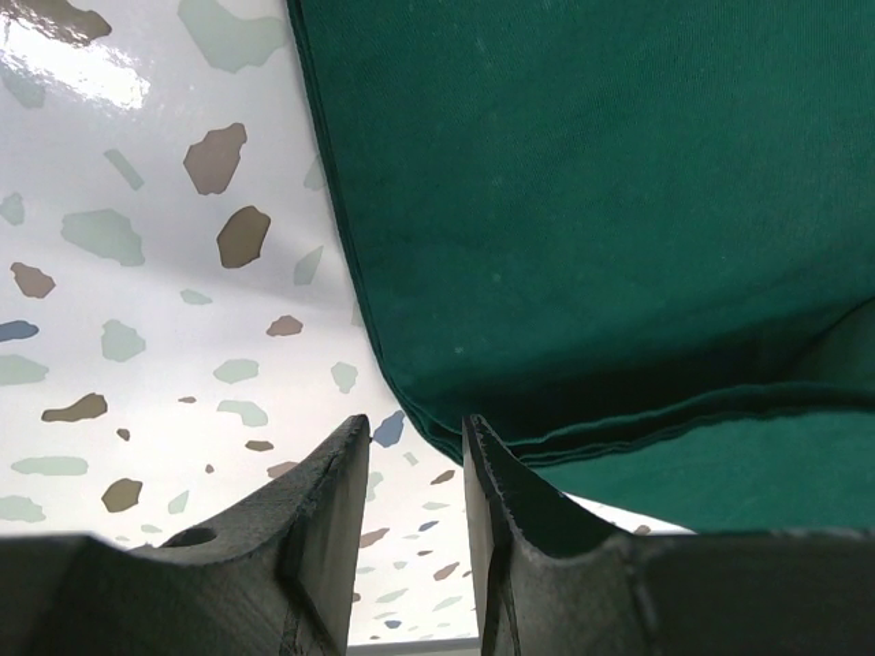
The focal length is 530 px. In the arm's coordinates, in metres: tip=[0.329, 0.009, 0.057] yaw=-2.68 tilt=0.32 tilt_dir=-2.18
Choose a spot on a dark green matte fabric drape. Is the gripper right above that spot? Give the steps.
Dark green matte fabric drape: at (606, 204)
Spot straight below the gripper: (384, 324)
Error right in the picture ≈ 0.076 m
Error up in the picture ≈ 0.035 m
Picture right, in the arm's axes = (cos(yaw), sin(yaw)) = (cos(-2.68), sin(-2.68)) = (-0.895, -0.445)
Picture up, in the arm's axes = (-sin(yaw), cos(yaw)) = (0.445, -0.895)
Move = error right × picture right + error up × picture up = 0.076 × (-0.895, -0.445) + 0.035 × (0.445, -0.895) = (-0.052, -0.065) m
Target = tip + move = (0.329, 0.009) + (-0.052, -0.065) = (0.277, -0.056) m
Length of the move = √((-0.052)² + (-0.065)²) = 0.083 m
Lined up (within 0.02 m)? 0.083 ≥ 0.02, so no
